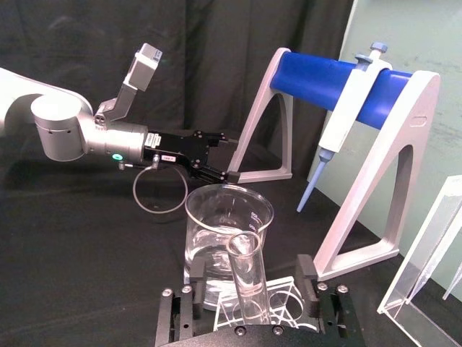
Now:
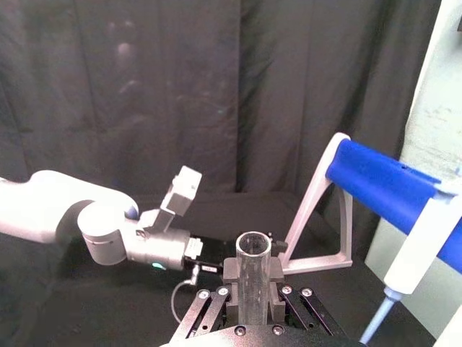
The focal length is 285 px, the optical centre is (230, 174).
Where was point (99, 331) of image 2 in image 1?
[58, 225]
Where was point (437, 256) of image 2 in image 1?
[358, 116]
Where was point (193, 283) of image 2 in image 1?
[155, 168]
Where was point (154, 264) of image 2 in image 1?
[114, 156]
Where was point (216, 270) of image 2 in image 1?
[175, 159]
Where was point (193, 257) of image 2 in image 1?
[153, 146]
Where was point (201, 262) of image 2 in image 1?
[161, 151]
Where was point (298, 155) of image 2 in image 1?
[243, 93]
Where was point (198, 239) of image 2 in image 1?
[156, 134]
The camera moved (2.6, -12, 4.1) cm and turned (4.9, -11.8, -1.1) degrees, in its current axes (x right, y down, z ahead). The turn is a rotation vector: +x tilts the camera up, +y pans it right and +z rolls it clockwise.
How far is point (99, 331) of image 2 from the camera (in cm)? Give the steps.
In image 1: (58, 225)
Lens distortion: small
Without the rotation = (58, 225) rotated by (-4.9, 11.8, 1.1) degrees = (127, 242)
Parallax in y = 242 - 331 = -89 px
Pixels from centre = 242 - 174 = 68 px
Depth = (focal length * move down - pixels from centre * move ahead) / parallax = (285 * (-12) - 68 * 4.1) / (-89) = (-3420 - 278.8) / (-89) = -3698.8 / (-89) = 41.6 cm
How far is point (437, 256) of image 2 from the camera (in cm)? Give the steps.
In image 1: (358, 116)
Lens distortion: small
Without the rotation = (358, 116) rotated by (-4.9, 11.8, 1.1) degrees = (435, 139)
Parallax in y = 139 - 256 = -117 px
Pixels from centre = 139 - 174 = -35 px
Depth = (focal length * move down - pixels from centre * move ahead) / parallax = (285 * (-12) - (-35) * 4.1) / (-117) = (-3420 - (-143.5)) / (-117) = -3276.5 / (-117) = 28.0 cm
